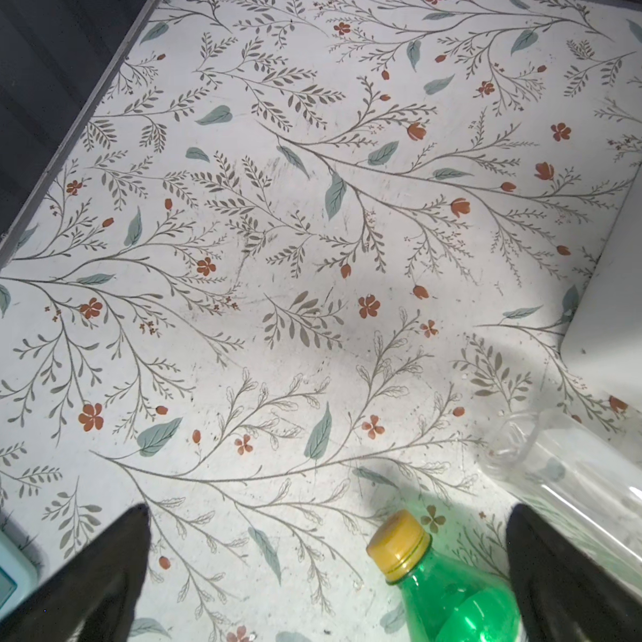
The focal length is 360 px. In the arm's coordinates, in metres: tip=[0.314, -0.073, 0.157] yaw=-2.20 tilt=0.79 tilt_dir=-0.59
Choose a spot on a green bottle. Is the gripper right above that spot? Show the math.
Green bottle: pixel (459, 603)
Going straight down, the gripper lands at: (331, 482)
Offset right in the image ≈ 0.061 m
Offset up in the image ≈ -0.047 m
Image right, in the arm's axes = (cos(yaw), sin(yaw)) = (cos(-2.20), sin(-2.20)) = (-0.589, -0.808)
Image up, in the arm's axes = (-sin(yaw), cos(yaw)) = (0.808, -0.589)
Move = offset right × image right + offset up × image up = 0.061 × (-0.589, -0.808) + (-0.047) × (0.808, -0.589) = (-0.074, -0.022) m
Target = tip + move = (0.314, -0.073) + (-0.074, -0.022) = (0.240, -0.095) m
Distance to move = √((-0.074)² + (-0.022)²) = 0.077 m
Lined up (within 0.02 m)? 0.077 ≥ 0.02, so no
